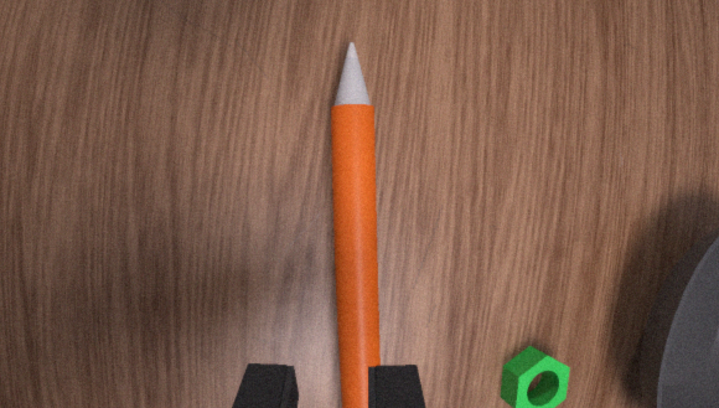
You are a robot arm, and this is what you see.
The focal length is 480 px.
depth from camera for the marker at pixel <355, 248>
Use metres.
0.154 metres

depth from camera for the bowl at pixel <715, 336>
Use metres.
0.214 metres

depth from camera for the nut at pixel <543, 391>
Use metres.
0.184 metres

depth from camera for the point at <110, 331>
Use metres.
0.150 metres

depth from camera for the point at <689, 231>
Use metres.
0.208 metres

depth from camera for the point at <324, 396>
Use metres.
0.168 metres

